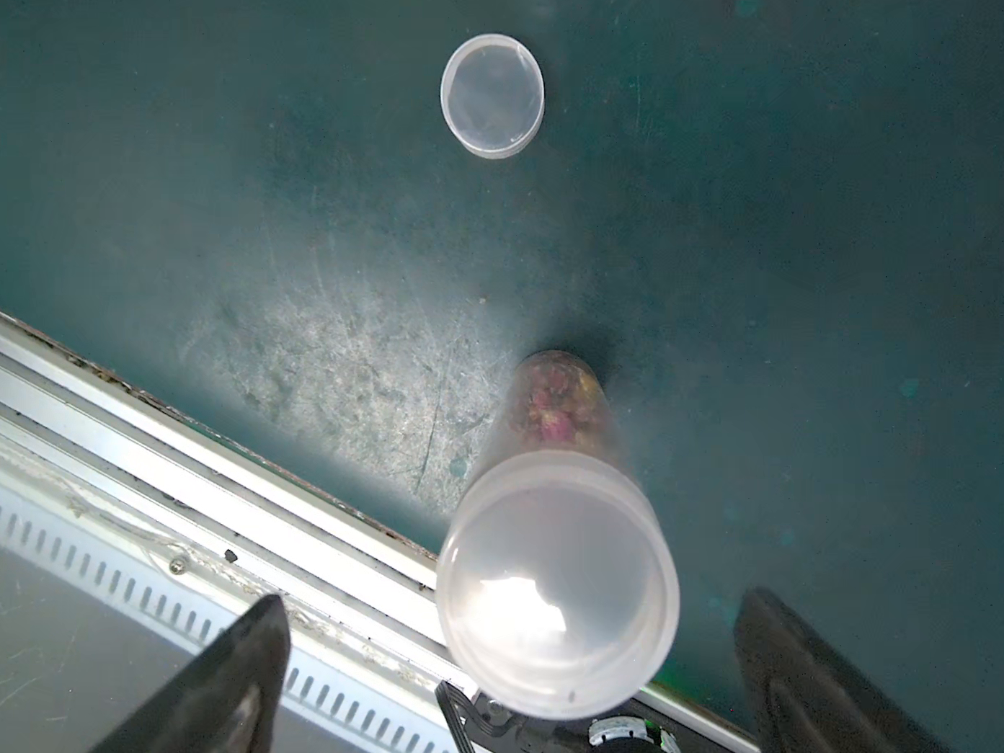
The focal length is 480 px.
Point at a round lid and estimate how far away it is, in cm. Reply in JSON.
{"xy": [494, 83], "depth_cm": 26.1}
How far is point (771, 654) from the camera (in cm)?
9.0
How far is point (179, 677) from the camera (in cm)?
7.4
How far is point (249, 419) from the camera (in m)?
0.303
